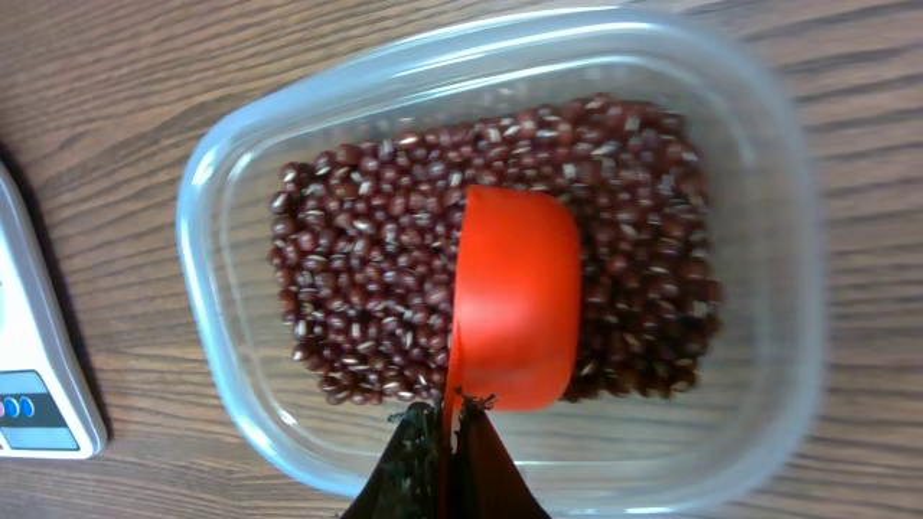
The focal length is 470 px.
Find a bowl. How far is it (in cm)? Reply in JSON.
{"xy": [616, 456], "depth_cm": 18.6}
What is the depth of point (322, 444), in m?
0.232
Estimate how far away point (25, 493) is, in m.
0.325
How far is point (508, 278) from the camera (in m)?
0.114
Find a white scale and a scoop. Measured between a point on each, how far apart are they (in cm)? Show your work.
White scale: pixel (52, 427), depth ≈ 26.9 cm
Scoop: pixel (517, 274), depth ≈ 11.5 cm
Difference in the image plane ≈ 26.6 cm
Depth difference = 26.9 − 11.5 = 15.4 cm
Total distance = √(difference in the image plane² + depth difference²) = √(26.6² + 15.4²) = 30.7 cm
